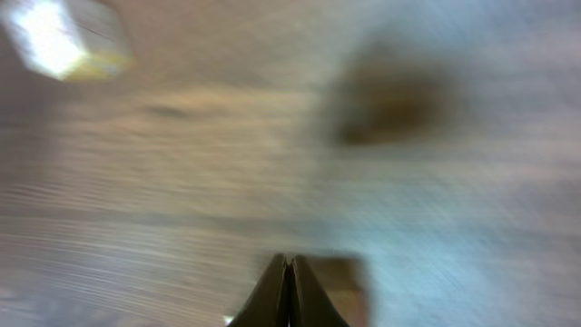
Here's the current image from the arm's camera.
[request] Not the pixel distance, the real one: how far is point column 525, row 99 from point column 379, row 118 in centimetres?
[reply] 5.1 cm
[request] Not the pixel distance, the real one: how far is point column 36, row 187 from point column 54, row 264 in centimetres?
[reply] 7.2 cm
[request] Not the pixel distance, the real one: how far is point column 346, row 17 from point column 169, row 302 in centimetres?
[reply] 21.2 cm
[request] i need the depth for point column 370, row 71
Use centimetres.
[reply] 12.0 cm
